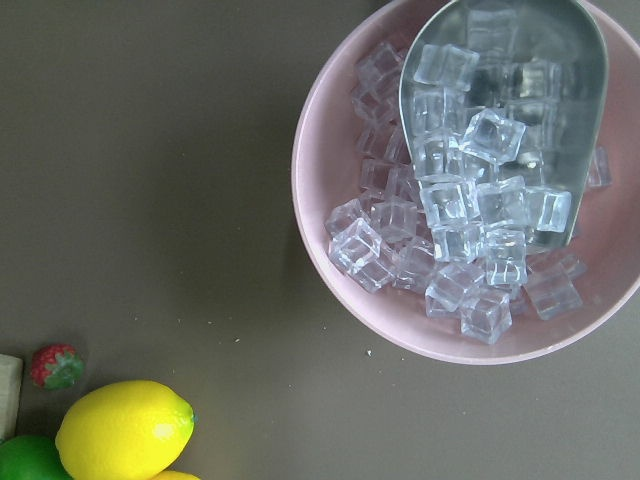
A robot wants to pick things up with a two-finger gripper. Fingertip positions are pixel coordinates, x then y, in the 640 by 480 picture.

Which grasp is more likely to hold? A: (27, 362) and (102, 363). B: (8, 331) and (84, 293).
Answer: A

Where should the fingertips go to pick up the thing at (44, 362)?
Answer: [[46, 329], [85, 393]]

